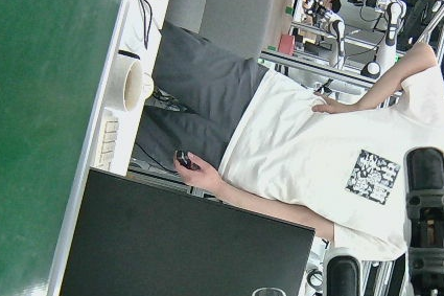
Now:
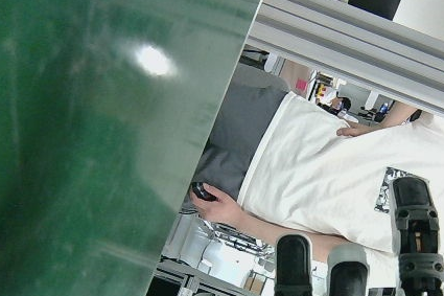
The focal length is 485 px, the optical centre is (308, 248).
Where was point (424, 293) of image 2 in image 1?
moved
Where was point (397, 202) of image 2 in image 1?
moved
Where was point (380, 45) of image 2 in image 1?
out of view
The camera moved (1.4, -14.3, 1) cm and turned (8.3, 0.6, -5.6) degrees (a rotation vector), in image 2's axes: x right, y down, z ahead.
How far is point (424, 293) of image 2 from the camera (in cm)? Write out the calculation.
Same point in image 1: it moved, so can't triangulate
Estimated depth ≈ 18.2 cm
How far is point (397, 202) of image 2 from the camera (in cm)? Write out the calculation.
Same point in image 1: it moved, so can't triangulate
Estimated depth ≈ 19.4 cm
